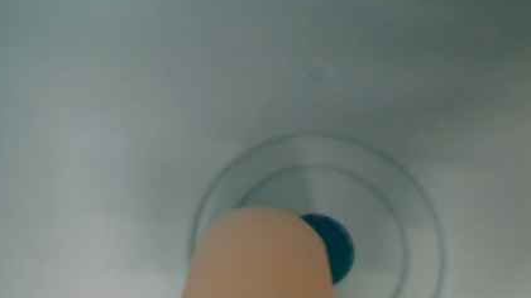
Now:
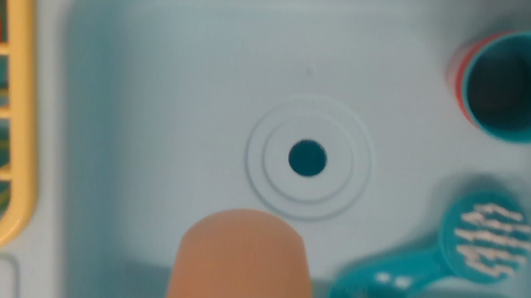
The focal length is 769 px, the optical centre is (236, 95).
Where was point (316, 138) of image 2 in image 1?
[334, 213]
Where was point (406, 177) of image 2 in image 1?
[518, 295]
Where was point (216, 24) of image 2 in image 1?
out of view
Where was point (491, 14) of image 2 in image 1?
out of view
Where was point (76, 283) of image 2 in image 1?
out of view
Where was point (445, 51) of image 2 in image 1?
out of view
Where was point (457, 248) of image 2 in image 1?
out of view
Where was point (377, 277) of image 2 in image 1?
out of view
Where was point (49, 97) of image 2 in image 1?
out of view
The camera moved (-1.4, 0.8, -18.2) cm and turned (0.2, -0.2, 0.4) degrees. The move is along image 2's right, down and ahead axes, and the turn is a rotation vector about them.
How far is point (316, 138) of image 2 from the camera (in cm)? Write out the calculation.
Match in image 1: (334, 213)
Lens distortion: small
Without the rotation = (334, 213) rotated by (-0.2, 0.2, -0.4) degrees = (338, 215)
Parallax in y = 215 − 138 = 77 px
Pixels from centre = 215 − 95 = 120 px
Depth = (focal length × move down − pixels from centre × move ahead) / parallax = (769 × 0.8 − 120 × (-18.2)) / 77 = (615.2 − (-2184)) / 77 = 2799.2 / 77 = 36.4 cm
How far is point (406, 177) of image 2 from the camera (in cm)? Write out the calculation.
Match in image 1: (518, 295)
Lens distortion: small
Without the rotation = (518, 295) rotated by (-0.2, 0.2, -0.4) degrees = (523, 296)
Parallax in y = 296 − 177 = 119 px
Pixels from centre = 296 − 95 = 201 px
Depth = (focal length × move down − pixels from centre × move ahead) / parallax = (769 × 0.8 − 201 × (-18.2)) / 119 = (615.2 − (-3658.2)) / 119 = 4273.4 / 119 = 35.9 cm
